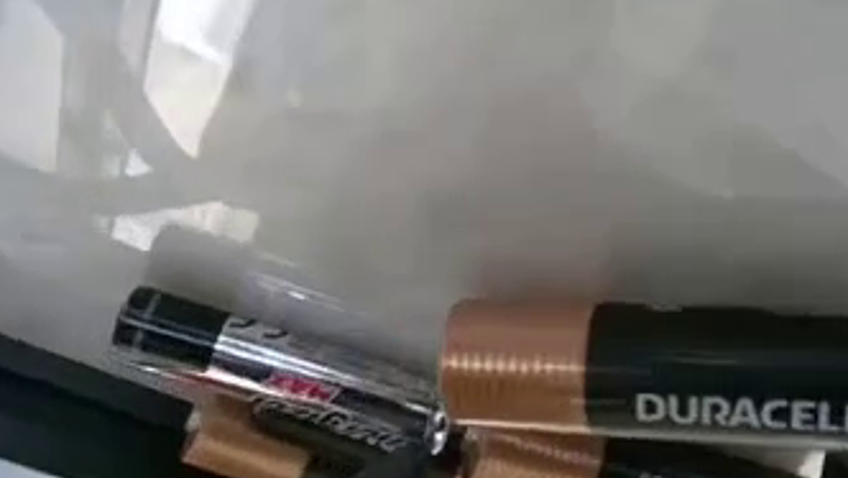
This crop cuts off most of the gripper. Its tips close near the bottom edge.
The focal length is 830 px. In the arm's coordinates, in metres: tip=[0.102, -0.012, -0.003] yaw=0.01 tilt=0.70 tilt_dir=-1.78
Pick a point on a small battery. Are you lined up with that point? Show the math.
Small battery: at (598, 369)
Going straight down, the gripper lands at: (612, 475)
Offset right in the image: about -0.003 m
Offset up in the image: about 0.027 m
Image right, in the arm's axes = (cos(yaw), sin(yaw)) = (cos(0.01), sin(0.01)) = (1.000, 0.010)
Image up, in the arm's axes = (-sin(yaw), cos(yaw)) = (-0.010, 1.000)
Move = offset right * image right + offset up * image up = -0.003 * (1.000, 0.010) + 0.027 * (-0.010, 1.000) = (-0.003, 0.027) m
New position = tip + move = (0.102, -0.012) + (-0.003, 0.027) = (0.099, 0.015) m
Length of the move = sqrt((-0.003)^2 + 0.027^2) = 0.027 m
Lined up (within 0.02 m)? 0.027 >= 0.02, so no
